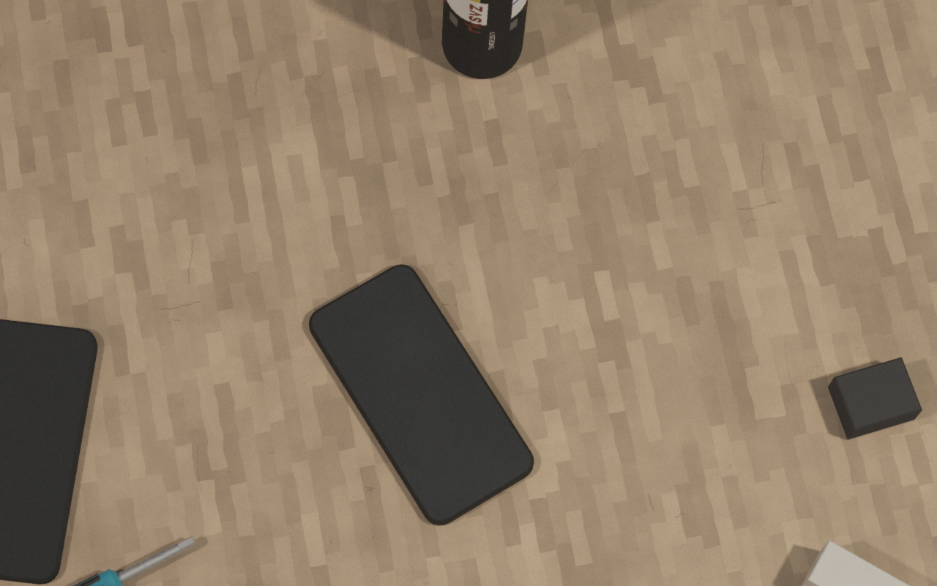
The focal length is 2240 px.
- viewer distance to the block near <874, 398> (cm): 138
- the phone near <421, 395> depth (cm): 139
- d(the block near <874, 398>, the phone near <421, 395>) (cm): 28
